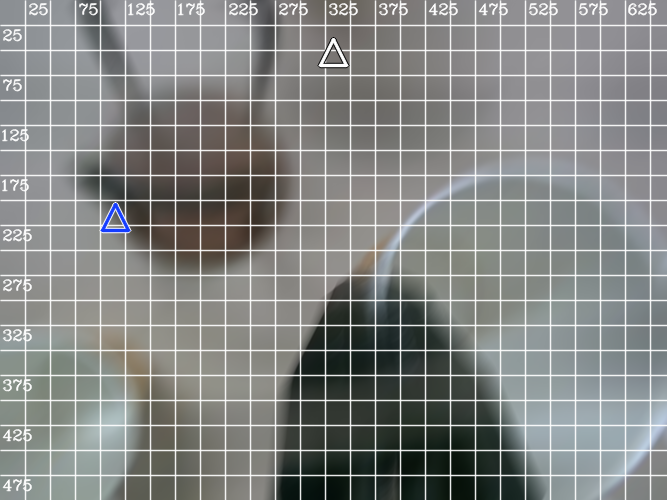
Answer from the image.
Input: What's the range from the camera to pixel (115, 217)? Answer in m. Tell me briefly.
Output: Roughly 0.240 meters from the viewpoint.
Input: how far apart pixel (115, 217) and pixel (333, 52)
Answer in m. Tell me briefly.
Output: I get 0.178 meters.
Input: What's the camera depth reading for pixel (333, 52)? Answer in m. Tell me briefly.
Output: That's 0.282 meters.
